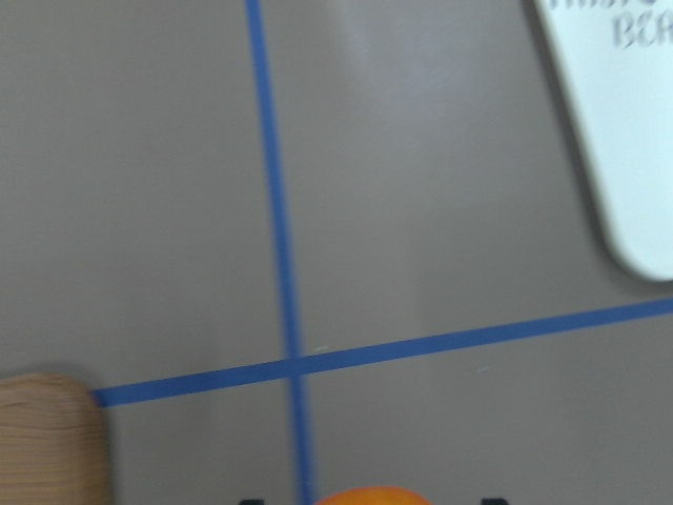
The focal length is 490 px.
**At what distance from the camera does point (508, 208) appear, in cm? Number only.**
32.2

**Is point (188, 386) nearer the camera than point (206, 98), or is it the reverse?**
point (188, 386)

**How far is point (346, 341) from where the picture was taken, in cm? Number only.**
28.4

**From where this photo was taken, how far away is point (194, 199), in cm? Number only.**
29.5

**Say the depth of point (459, 183). Use cm. Number only.**
32.3

**Not the pixel distance, the real one: how far is point (346, 341) from point (451, 320), in cm? Number only.**
6.6

**Could you work out the distance between point (508, 208) and point (206, 98), in cm? Number only.**
20.9

**Where along the depth axis is point (451, 320), counting from the camera, in cm? Number only.**
29.6

